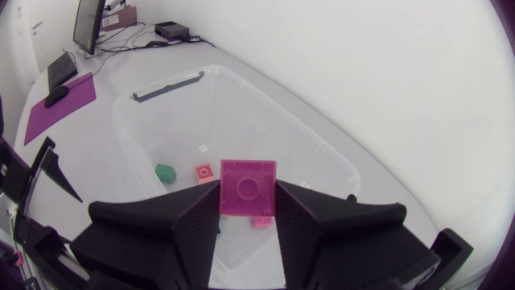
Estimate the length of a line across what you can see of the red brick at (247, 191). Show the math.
Real span ≈ 3.1 cm
Endpoints: (247, 215), (248, 160)
Span in pixels = sqrt((248 - 247)^2 + (215 - 160)^2) = 55 px
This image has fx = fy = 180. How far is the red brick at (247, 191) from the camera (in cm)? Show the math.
Depth = focal length * real span / span in pixels = 180 * 3.1 / 55 = 10.1 cm
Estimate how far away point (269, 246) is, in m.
0.270
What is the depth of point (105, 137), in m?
0.344
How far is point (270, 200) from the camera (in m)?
0.094
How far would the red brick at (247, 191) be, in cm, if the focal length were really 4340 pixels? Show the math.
Depth = focal length * real span / span in pixels = 4340 * 3.1 / 55 = 244.6 cm
